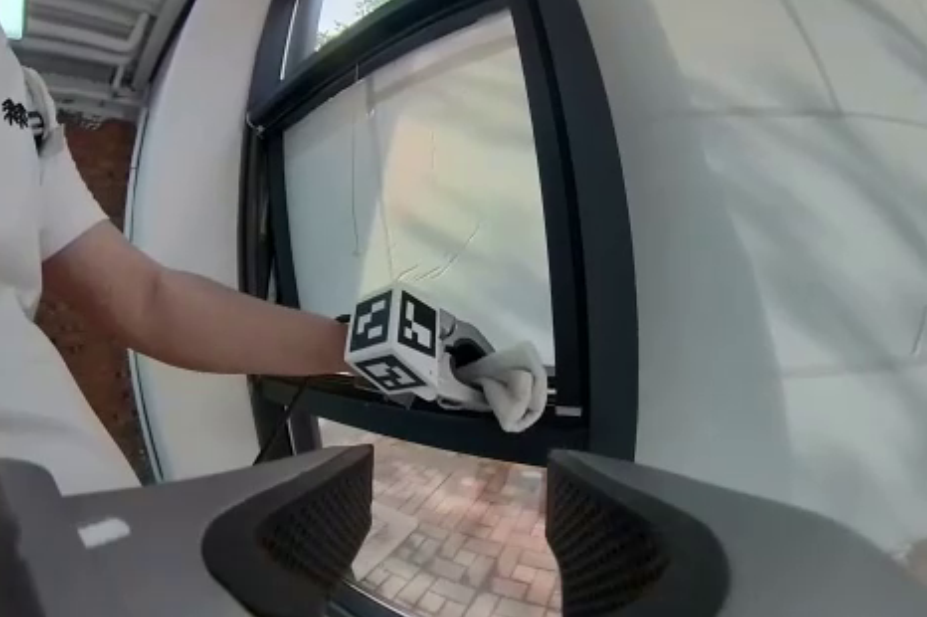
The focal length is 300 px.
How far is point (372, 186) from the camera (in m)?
0.619
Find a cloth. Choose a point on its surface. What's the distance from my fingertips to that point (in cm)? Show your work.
Where the fingertips would meet: pixel (452, 446), depth ≈ 10.7 cm
Cloth: pixel (510, 377), depth ≈ 30.8 cm
Ahead = object depth − fingertip depth = 30.8 − 10.7 = 20.1 cm
Right of the fingertips ≈ 4.8 cm
Down from the fingertips ≈ 2.3 cm
Distance = √(ahead² + right² + down²) = √(20.1² + 4.8² + 2.3²) = 20.8 cm
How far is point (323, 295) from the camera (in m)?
0.733
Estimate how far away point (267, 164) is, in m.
0.704
